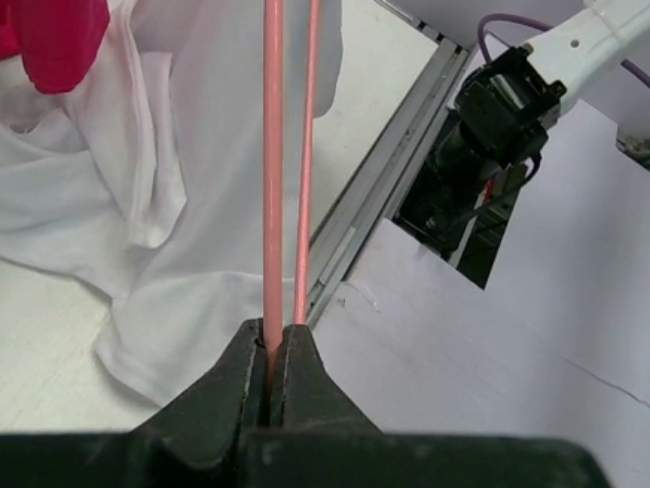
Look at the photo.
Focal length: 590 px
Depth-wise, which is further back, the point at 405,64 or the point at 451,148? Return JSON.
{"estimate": "point at 405,64"}
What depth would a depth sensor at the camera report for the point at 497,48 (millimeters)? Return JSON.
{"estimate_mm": 800}
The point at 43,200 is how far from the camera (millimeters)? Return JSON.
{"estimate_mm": 442}
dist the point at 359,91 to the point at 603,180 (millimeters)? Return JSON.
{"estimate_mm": 338}
